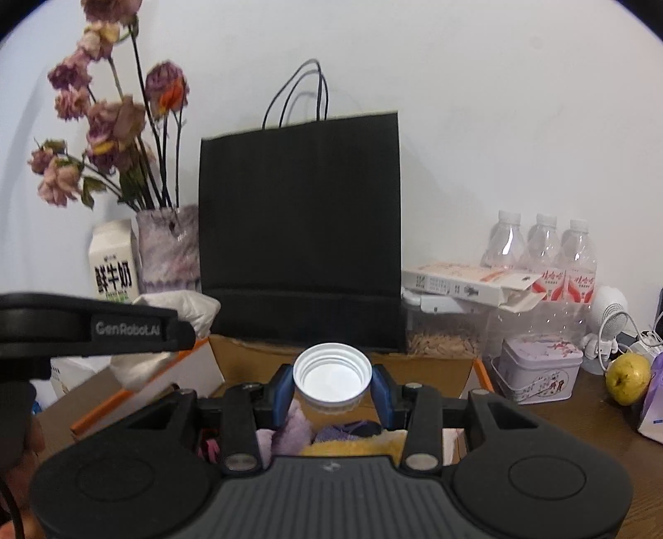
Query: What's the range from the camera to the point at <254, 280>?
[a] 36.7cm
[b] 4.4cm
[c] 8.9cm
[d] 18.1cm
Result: a
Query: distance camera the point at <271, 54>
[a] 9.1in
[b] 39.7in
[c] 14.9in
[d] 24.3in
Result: c
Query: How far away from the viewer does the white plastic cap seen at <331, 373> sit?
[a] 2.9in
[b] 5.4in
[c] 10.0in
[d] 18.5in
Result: b
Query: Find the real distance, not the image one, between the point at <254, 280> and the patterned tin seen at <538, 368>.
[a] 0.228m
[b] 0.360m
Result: b
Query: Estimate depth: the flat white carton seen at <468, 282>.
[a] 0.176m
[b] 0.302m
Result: b
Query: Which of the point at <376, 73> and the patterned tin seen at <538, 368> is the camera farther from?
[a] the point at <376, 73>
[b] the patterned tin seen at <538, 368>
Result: a
